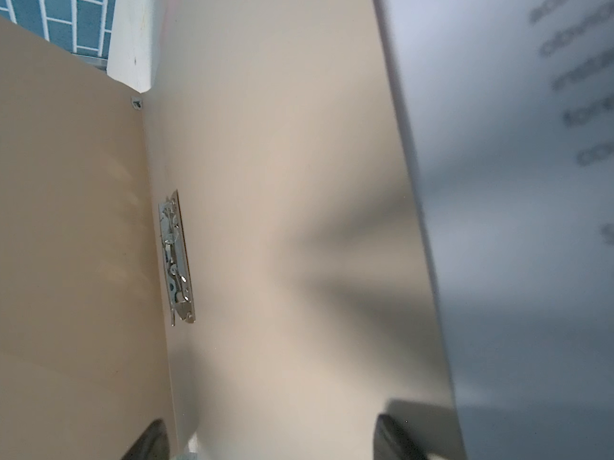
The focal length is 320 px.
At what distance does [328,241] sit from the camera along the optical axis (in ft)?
0.339

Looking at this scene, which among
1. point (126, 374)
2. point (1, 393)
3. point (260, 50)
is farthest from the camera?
point (126, 374)

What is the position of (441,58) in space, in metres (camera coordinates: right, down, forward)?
(0.028, -0.035, 0.076)

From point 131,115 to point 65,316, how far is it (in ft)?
0.585

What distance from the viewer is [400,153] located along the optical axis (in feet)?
0.275

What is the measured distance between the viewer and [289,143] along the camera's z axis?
114mm

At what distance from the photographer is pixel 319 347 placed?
11.1 centimetres

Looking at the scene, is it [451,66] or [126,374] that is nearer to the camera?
[451,66]

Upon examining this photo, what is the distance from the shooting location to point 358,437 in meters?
0.100

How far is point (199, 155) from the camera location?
0.183m

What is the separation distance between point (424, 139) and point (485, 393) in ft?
0.177

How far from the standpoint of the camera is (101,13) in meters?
0.487

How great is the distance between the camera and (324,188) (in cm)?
10.2

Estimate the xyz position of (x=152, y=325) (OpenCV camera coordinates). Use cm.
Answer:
(-12.9, 7.5, 24.8)

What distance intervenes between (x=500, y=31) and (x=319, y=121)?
0.154 ft

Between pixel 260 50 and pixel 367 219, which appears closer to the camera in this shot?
pixel 367 219

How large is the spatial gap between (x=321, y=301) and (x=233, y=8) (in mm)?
123

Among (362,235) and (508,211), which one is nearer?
(508,211)

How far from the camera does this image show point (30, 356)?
0.171 m

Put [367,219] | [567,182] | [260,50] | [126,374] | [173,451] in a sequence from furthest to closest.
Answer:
1. [173,451]
2. [126,374]
3. [260,50]
4. [367,219]
5. [567,182]

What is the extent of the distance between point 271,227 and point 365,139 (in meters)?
0.052

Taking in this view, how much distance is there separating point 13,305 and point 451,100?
240 mm

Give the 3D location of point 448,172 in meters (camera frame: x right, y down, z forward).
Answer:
(0.030, -0.012, 0.076)
